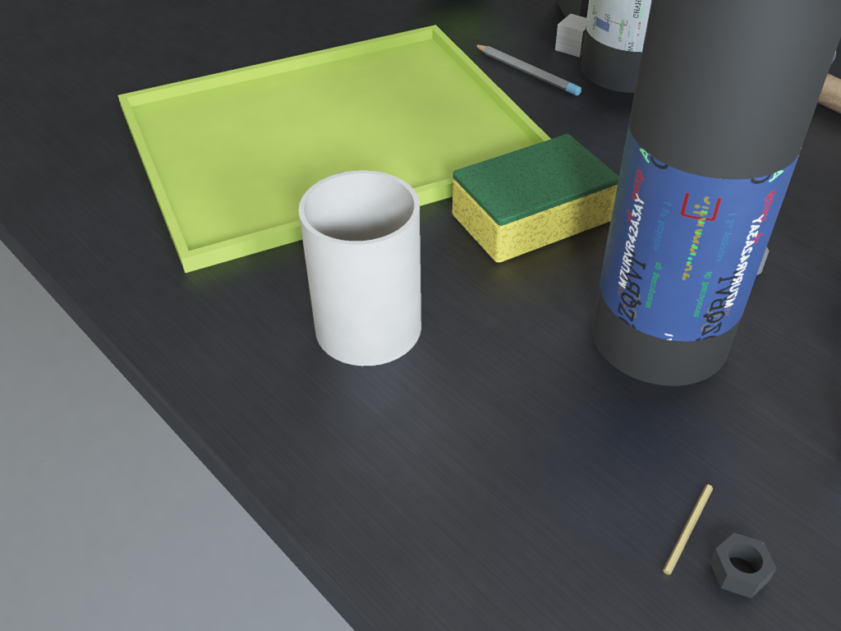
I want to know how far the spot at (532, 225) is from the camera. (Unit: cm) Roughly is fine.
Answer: About 60 cm.
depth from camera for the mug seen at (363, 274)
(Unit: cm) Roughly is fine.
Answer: Looks like 49 cm.
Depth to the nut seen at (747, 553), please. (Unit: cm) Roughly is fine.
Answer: Roughly 44 cm from the viewpoint.
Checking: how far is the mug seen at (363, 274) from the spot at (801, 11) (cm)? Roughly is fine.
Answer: Roughly 25 cm.
